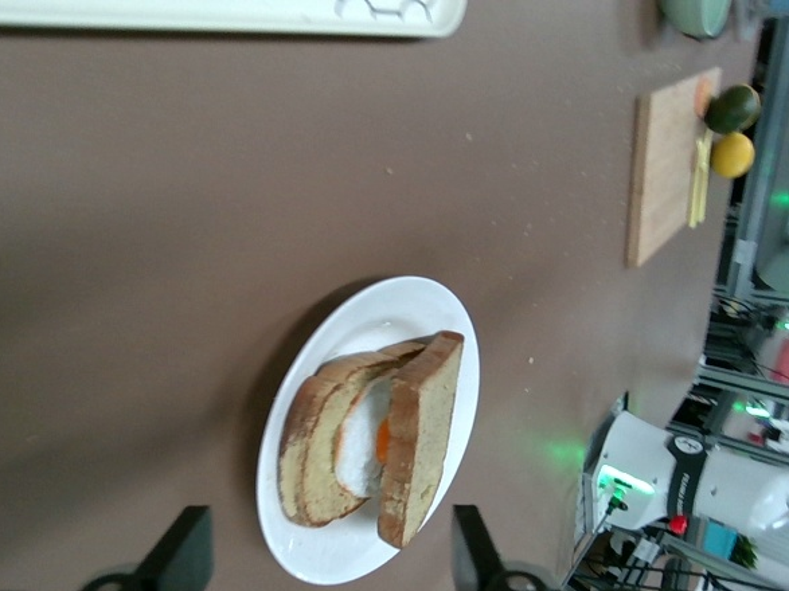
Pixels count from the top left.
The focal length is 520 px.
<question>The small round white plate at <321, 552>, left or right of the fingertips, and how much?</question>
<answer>19 mm left.</answer>
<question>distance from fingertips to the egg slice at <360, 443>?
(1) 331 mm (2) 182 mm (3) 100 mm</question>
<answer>(2) 182 mm</answer>
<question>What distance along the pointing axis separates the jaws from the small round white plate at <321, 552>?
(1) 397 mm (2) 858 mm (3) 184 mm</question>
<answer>(3) 184 mm</answer>
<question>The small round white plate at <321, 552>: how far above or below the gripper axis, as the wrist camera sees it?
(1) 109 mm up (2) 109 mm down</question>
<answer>(2) 109 mm down</answer>
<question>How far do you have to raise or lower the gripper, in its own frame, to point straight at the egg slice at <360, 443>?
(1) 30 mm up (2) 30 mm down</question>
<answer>(2) 30 mm down</answer>
